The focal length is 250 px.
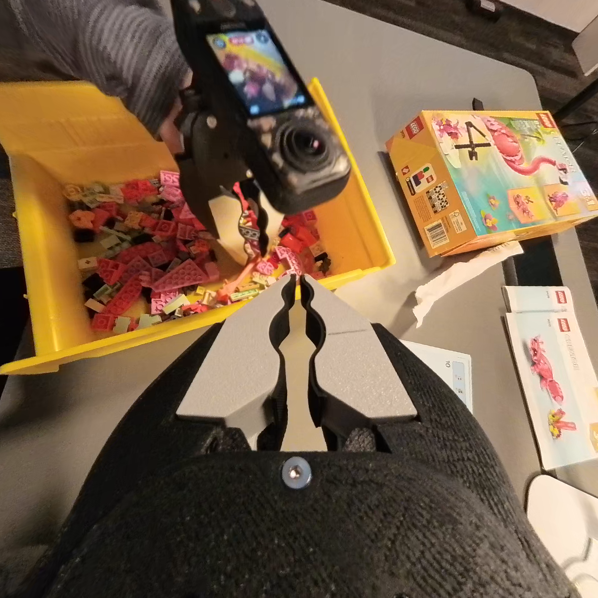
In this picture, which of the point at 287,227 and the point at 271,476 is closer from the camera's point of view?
the point at 271,476

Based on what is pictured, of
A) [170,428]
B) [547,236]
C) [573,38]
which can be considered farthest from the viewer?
[573,38]

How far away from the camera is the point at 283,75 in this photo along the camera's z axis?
122mm

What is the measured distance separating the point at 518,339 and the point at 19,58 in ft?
5.284

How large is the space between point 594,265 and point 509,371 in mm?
1869

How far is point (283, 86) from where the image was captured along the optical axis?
0.120 m

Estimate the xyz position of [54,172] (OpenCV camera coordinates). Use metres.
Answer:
(-0.241, -0.125, 0.247)

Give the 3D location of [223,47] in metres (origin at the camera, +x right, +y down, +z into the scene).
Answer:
(-0.035, -0.116, 0.116)

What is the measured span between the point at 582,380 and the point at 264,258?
47.8cm

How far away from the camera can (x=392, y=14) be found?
5.588ft

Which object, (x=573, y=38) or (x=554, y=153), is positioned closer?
(x=554, y=153)

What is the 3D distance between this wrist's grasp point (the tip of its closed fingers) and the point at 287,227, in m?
0.180

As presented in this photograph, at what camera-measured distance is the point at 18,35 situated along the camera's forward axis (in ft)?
1.780

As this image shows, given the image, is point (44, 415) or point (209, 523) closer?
point (209, 523)

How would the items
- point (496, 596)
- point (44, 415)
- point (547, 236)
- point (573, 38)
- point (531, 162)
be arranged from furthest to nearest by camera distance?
point (573, 38), point (547, 236), point (531, 162), point (44, 415), point (496, 596)

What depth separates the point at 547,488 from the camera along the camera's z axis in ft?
0.995

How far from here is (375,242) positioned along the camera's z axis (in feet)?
0.770

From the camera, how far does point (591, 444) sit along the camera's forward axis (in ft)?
1.096

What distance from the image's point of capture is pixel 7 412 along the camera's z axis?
21.6 cm

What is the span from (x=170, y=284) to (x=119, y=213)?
103mm

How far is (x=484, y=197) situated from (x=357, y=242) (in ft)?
0.665

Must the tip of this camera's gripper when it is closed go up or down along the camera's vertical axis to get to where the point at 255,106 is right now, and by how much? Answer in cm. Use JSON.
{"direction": "up", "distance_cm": 7.4}

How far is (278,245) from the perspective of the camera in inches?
12.30

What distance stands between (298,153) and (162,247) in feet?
0.721

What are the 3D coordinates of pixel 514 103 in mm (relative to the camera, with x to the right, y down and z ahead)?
(435, -393, 505)

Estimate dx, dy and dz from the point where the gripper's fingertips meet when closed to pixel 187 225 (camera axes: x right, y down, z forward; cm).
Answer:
(-12.7, -7.1, 13.4)

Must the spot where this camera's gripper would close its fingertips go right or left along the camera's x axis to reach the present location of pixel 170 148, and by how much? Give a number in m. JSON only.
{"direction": "left", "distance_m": 0.092}
